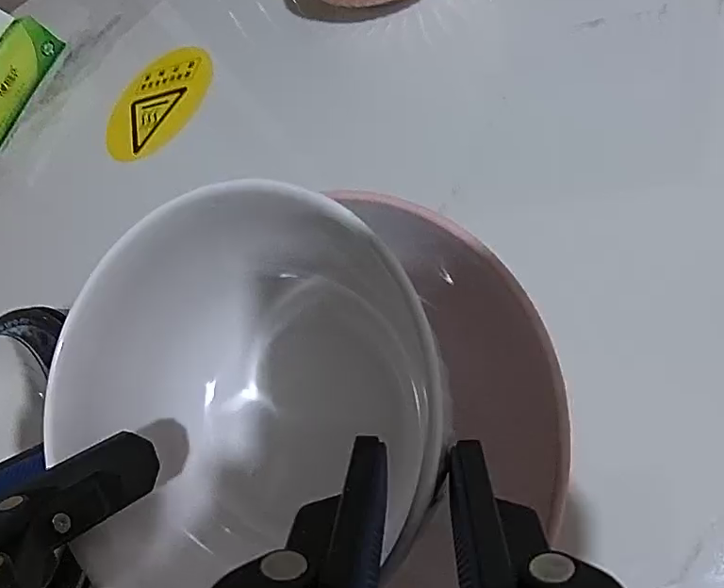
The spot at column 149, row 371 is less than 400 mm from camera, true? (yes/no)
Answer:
yes
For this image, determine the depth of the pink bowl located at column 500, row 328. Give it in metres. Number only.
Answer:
0.140
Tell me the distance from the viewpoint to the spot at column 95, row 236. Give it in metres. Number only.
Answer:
0.350
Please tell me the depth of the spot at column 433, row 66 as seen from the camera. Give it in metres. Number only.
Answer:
0.284
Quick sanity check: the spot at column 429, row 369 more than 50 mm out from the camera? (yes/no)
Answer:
yes
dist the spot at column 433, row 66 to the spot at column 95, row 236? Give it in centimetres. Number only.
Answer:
23.5
